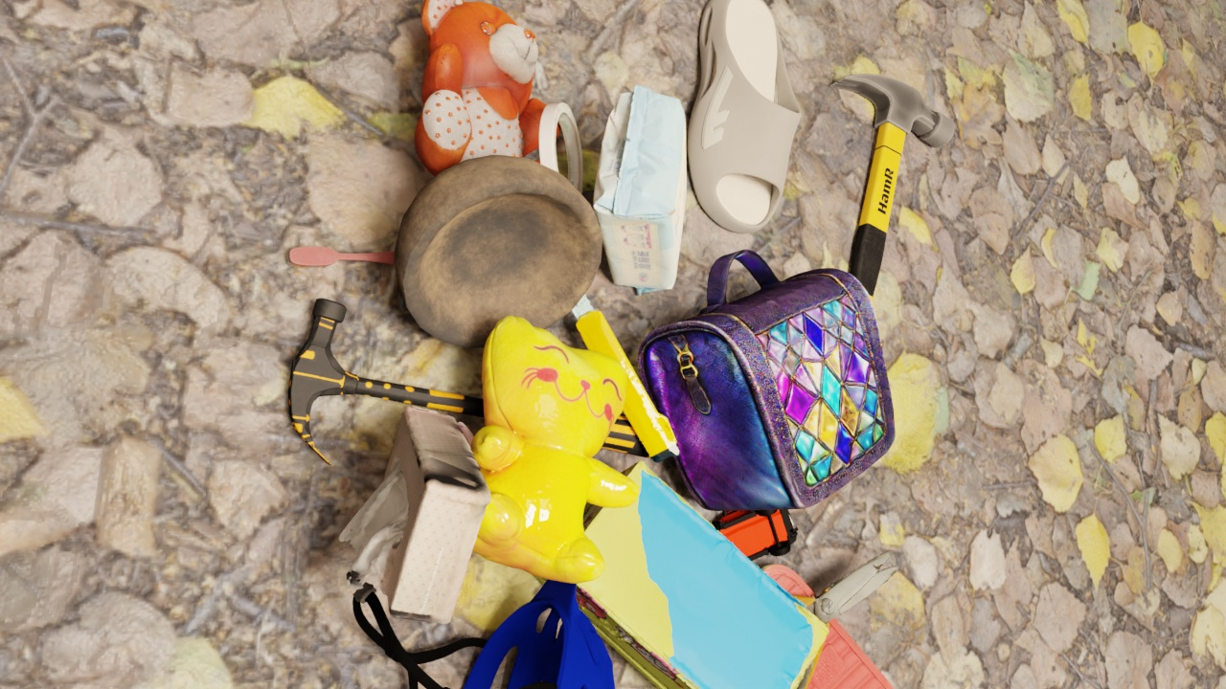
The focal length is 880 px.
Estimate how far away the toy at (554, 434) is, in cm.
67.0
